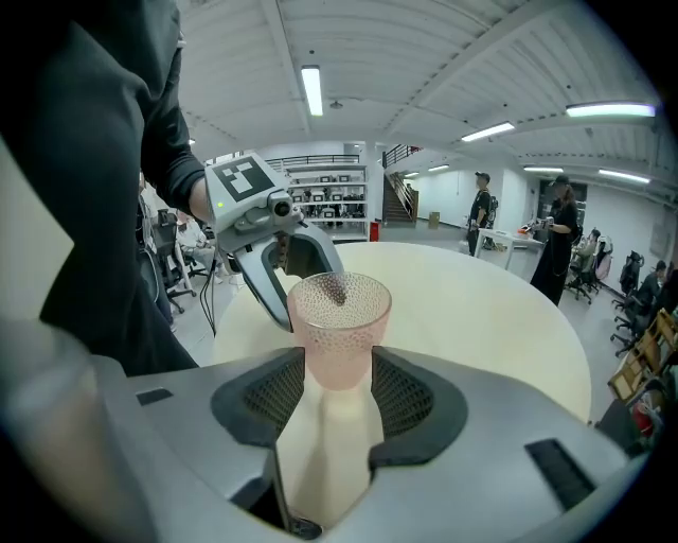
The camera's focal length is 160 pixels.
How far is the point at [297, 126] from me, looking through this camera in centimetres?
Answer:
296 cm
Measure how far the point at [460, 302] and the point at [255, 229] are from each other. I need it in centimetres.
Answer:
47 cm
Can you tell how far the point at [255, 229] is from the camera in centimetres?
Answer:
16 cm
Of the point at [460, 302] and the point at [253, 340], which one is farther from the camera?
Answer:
The point at [460, 302]
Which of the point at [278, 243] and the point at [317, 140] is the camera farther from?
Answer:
The point at [317, 140]
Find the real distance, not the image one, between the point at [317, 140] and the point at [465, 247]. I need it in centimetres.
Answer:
448 cm
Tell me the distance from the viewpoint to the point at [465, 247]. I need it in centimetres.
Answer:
318 cm
